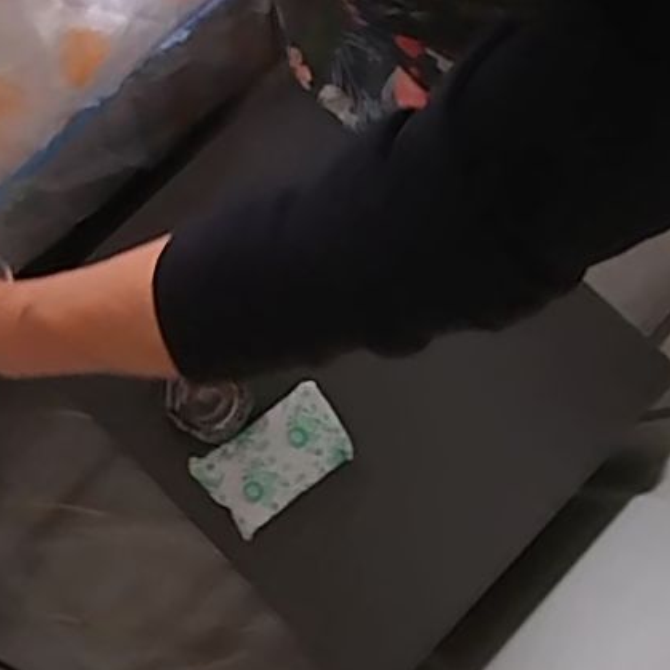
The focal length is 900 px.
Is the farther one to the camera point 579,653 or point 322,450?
point 322,450

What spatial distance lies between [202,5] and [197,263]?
527mm

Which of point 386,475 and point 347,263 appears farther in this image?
point 386,475

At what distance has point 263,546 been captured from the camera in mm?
778

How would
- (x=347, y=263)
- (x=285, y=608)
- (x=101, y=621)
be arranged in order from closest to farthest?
(x=347, y=263), (x=285, y=608), (x=101, y=621)

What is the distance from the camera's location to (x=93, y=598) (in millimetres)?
1086

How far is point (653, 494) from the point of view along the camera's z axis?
81.9 cm

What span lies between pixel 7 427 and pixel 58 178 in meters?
0.451

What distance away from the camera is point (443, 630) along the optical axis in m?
0.790

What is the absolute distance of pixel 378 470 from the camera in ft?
2.623

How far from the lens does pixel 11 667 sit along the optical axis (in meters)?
1.126

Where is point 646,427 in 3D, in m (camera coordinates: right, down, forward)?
(0.288, 0.085, 0.889)

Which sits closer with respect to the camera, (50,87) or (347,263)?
(347,263)

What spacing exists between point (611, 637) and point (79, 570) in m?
0.673

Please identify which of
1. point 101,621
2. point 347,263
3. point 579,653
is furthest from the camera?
point 101,621

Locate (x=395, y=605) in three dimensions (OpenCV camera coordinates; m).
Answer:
(0.049, 0.227, 0.788)

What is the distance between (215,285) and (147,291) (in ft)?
0.135

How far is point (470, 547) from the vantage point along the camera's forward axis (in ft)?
2.644

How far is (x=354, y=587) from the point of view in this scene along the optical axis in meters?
0.787

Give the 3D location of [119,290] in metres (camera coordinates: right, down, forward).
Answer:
(-0.095, -0.020, 0.386)

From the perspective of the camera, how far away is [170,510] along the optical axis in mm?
1145

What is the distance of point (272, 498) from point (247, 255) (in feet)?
1.468

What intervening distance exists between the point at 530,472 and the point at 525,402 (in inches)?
2.39
